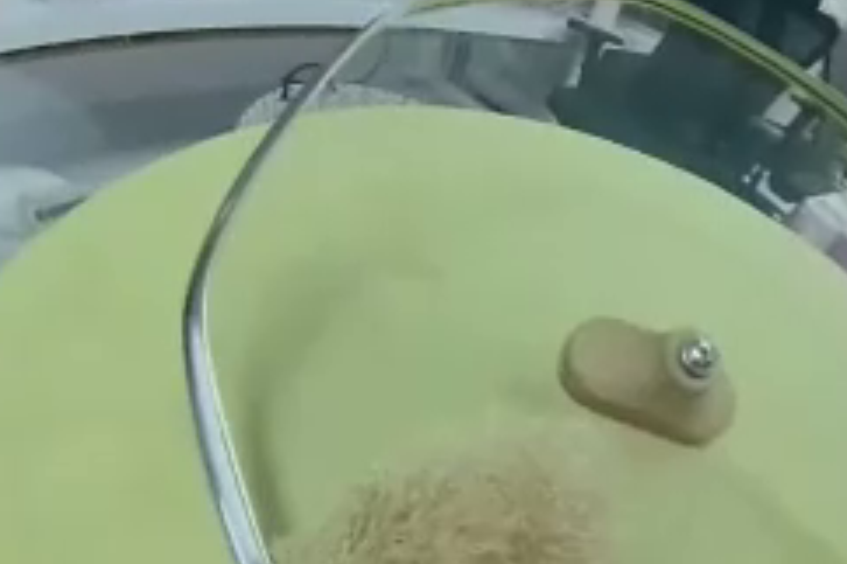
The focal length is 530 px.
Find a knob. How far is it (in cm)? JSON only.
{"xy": [652, 380], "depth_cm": 18.3}
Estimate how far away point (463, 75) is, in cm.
205.9
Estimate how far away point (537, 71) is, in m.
2.24
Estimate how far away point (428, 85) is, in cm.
196.6
